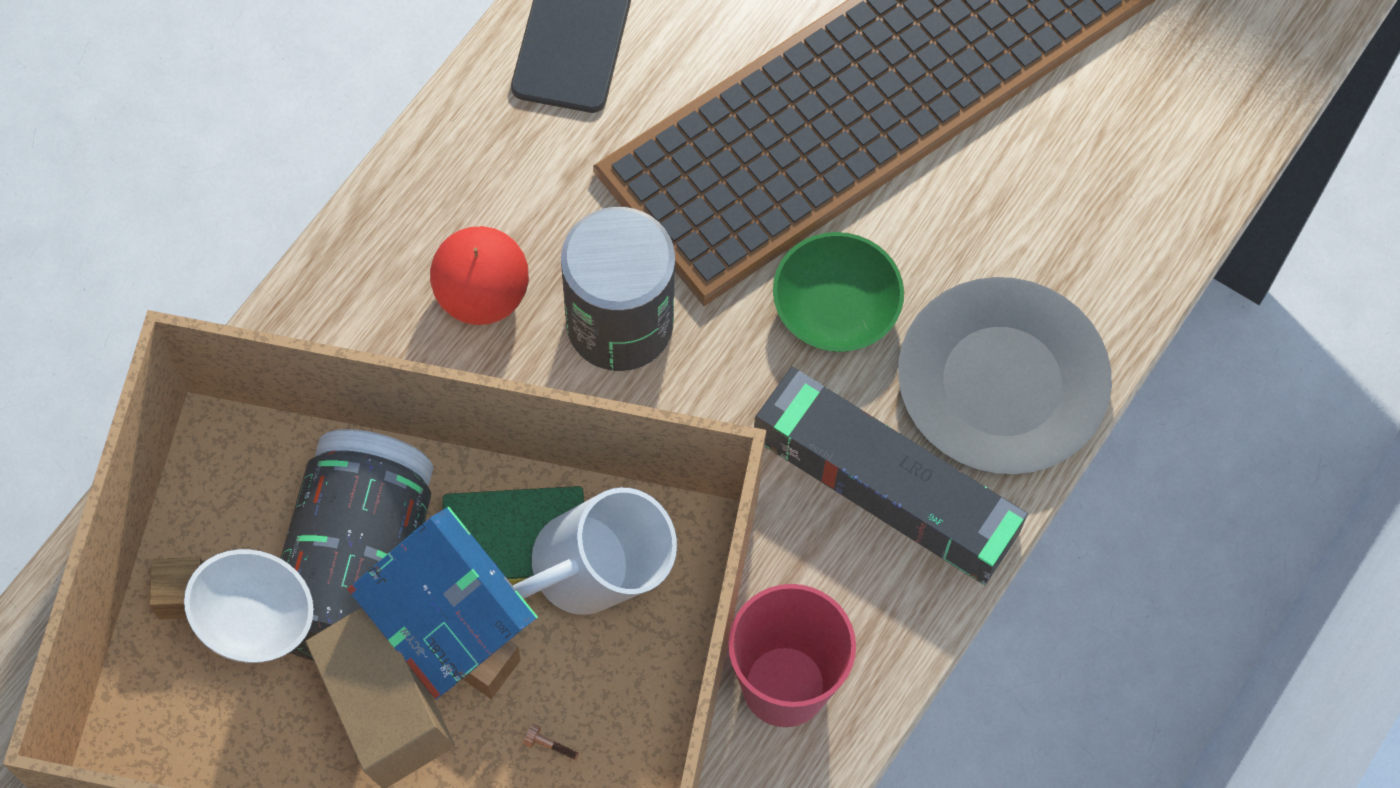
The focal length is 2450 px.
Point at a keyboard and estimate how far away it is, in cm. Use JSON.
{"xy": [835, 121], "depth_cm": 173.5}
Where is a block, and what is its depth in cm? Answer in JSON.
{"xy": [171, 585], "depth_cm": 157.8}
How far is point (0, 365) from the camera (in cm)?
256.5
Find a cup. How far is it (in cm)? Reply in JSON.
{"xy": [791, 652], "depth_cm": 159.9}
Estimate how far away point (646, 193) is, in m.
1.711
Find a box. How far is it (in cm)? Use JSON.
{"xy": [889, 475], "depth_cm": 160.7}
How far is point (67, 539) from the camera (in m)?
1.624
